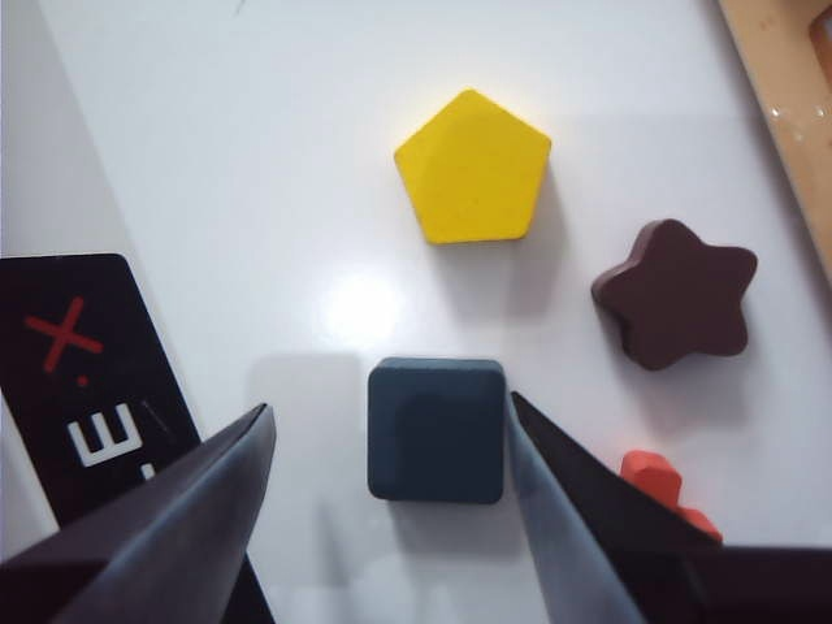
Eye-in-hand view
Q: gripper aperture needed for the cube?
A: Roughly 3.2 cm.
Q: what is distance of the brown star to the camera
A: That's 13.1 cm.
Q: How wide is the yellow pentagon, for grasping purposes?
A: About 3.3 cm.
